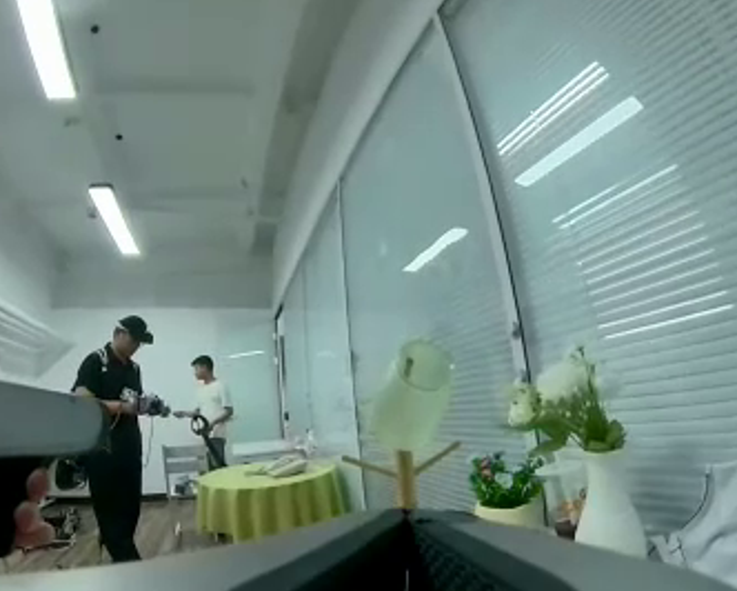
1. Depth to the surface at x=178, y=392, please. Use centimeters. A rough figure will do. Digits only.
373
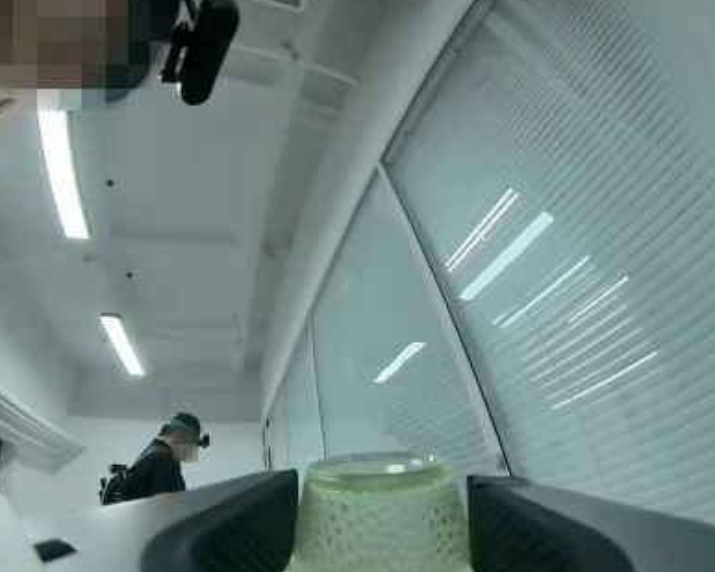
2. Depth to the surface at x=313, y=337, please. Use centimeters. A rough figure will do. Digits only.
173
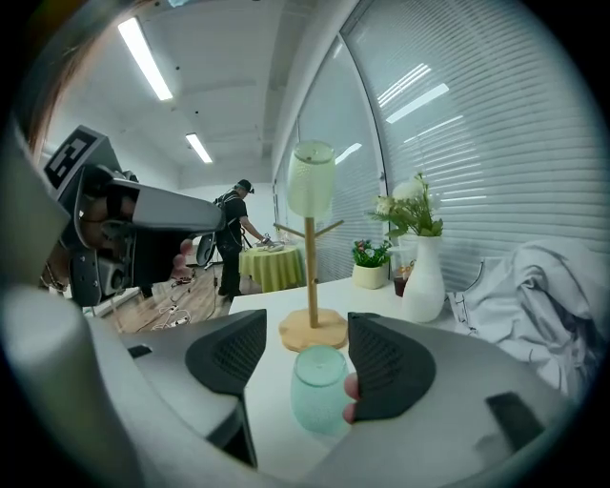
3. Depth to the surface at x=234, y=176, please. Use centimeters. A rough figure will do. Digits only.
385
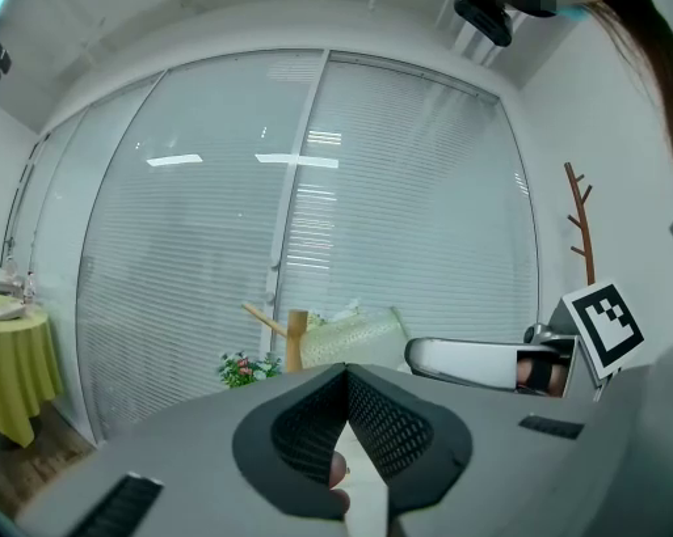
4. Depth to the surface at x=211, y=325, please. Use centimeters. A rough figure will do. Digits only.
58
